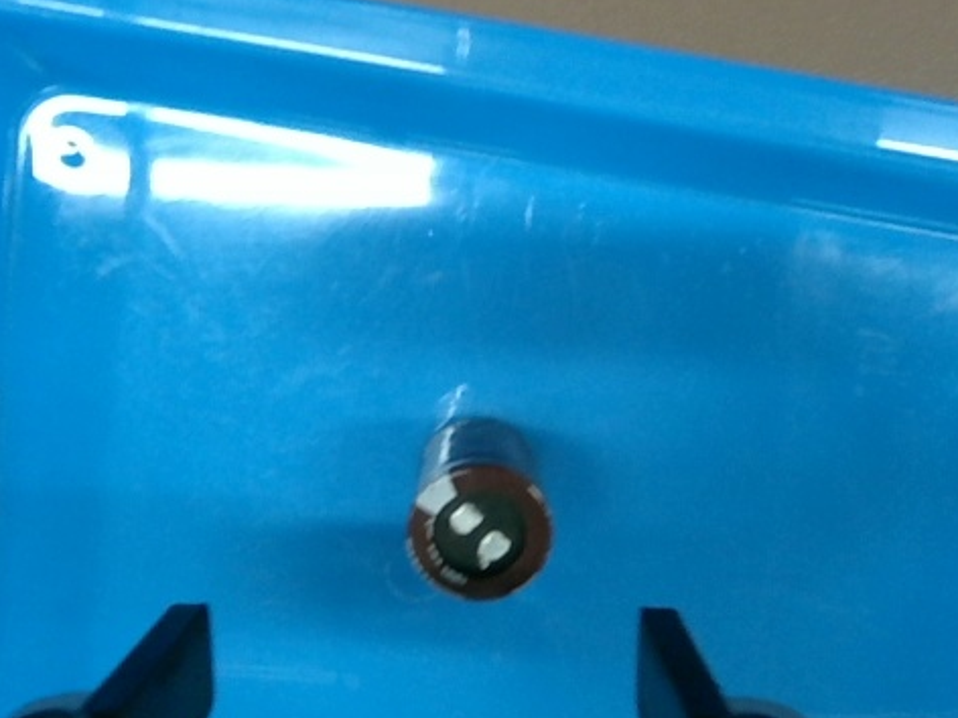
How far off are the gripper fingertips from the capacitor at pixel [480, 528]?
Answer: About 3.0 centimeters
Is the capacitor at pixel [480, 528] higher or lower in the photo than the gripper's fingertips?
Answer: Higher
